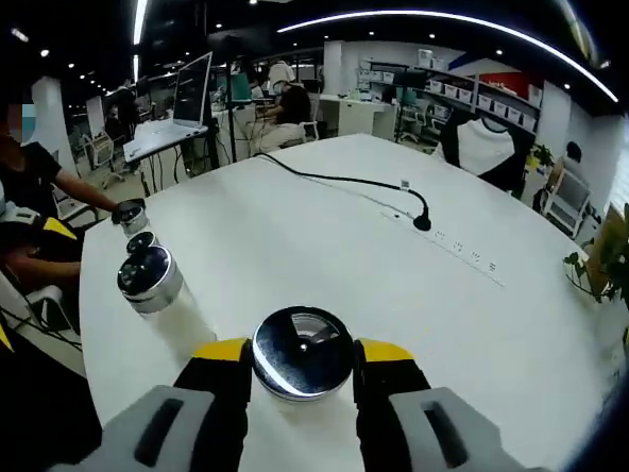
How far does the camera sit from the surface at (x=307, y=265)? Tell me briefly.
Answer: The camera is separated from the surface at (x=307, y=265) by 12.4 in.
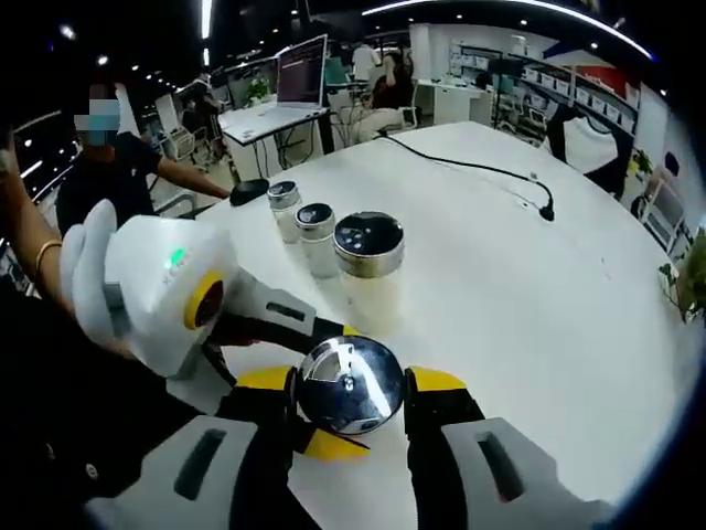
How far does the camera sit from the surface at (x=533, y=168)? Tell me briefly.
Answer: The camera is separated from the surface at (x=533, y=168) by 19.9 in.
